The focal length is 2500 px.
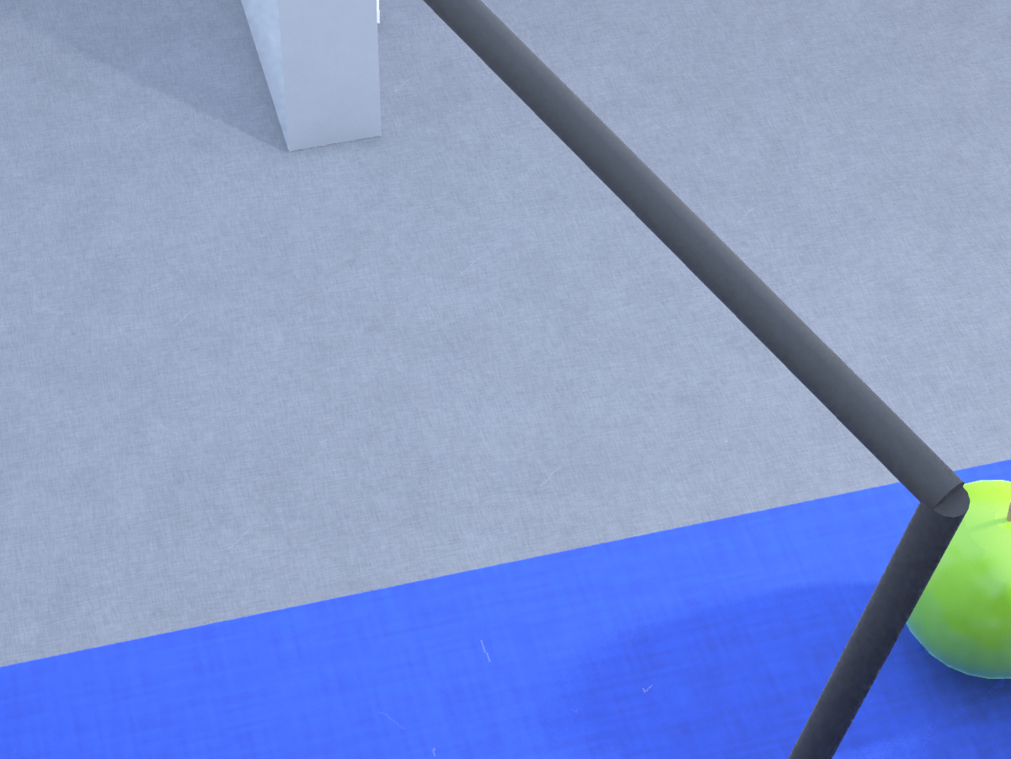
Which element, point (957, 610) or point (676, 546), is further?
point (676, 546)

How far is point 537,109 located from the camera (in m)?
0.700

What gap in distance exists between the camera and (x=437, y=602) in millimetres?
1016

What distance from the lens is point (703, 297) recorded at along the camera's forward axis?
8.044ft

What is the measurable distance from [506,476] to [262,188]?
0.464 meters

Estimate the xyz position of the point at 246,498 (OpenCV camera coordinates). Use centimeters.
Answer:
(-23.5, 10.8, 226.8)

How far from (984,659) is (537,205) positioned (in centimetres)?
161.8

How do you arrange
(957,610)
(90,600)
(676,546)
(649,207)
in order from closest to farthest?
(649,207) → (957,610) → (676,546) → (90,600)

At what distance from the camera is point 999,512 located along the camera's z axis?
3.139ft

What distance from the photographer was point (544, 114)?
69.9 centimetres

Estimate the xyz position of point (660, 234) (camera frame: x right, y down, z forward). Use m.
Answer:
(0.042, -0.040, 0.684)

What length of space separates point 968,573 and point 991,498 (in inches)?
1.36

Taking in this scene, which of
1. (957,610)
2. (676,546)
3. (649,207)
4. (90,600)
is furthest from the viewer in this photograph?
(90,600)

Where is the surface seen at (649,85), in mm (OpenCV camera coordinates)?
(155, -315, 2674)

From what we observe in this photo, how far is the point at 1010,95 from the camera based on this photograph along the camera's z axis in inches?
104.97

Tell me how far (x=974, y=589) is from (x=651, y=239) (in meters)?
1.579

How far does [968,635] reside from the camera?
95.1 cm

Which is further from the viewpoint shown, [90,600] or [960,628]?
[90,600]

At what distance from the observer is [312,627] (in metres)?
1.007

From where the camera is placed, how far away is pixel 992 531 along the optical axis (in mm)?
951

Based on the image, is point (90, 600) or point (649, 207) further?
point (90, 600)

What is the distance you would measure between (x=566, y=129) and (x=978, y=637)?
346 millimetres

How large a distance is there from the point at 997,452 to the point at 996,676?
1371mm
